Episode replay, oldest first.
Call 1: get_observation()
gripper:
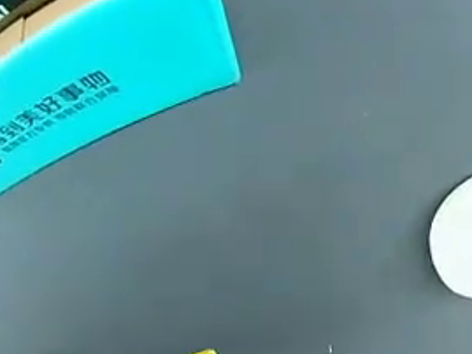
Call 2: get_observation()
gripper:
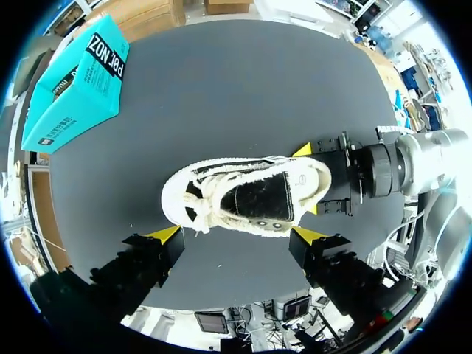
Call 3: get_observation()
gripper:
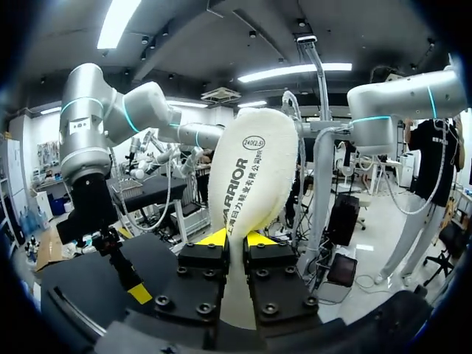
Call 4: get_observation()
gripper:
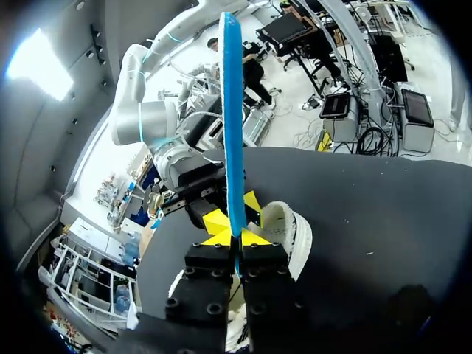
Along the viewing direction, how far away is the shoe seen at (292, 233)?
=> approximately 15.0 cm
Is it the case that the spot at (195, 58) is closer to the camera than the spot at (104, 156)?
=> nope
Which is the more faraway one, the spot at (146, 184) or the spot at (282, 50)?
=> the spot at (146, 184)
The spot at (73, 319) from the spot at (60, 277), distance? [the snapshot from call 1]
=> approximately 3.8 cm
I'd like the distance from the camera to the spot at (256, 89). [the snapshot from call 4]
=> approximately 207.9 cm
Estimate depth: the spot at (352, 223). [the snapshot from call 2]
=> approximately 27.4 cm
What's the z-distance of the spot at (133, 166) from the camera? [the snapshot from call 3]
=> approximately 141.7 cm
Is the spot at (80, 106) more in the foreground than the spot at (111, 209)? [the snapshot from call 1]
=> yep
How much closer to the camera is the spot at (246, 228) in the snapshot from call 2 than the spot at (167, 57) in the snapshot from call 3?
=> 268.7 cm
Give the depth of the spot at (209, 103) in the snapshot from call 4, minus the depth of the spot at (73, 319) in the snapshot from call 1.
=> 111.0 cm
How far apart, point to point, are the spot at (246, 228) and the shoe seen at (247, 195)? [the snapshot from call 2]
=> approximately 3.7 cm
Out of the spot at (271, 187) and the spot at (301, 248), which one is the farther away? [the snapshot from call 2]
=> the spot at (271, 187)
